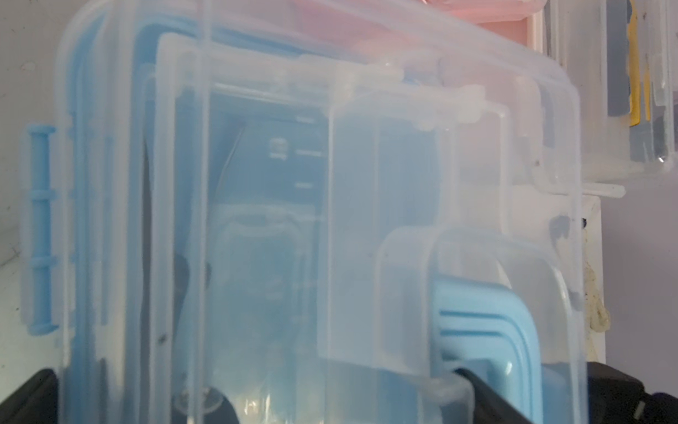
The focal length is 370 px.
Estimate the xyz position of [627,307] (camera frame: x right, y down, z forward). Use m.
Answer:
(0.394, 0.122, 0.643)

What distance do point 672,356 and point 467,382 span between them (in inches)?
26.39

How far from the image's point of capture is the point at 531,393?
11.7 centimetres

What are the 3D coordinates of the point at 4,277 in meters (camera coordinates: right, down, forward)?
(-0.128, 0.025, 0.121)

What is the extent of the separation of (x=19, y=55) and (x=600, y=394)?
295 mm

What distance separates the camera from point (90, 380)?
0.247ft

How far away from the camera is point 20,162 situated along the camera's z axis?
4.81 inches

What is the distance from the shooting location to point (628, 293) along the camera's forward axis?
0.642 meters

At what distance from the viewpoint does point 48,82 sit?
0.128 m

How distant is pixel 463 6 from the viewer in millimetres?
208

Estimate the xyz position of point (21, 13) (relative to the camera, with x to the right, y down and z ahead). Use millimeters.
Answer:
(-126, -74, 119)

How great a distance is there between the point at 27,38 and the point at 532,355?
201 millimetres

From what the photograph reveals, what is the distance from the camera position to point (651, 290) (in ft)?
2.060

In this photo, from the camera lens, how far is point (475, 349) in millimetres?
110

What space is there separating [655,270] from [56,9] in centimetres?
74.6

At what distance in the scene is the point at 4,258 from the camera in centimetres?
12.0
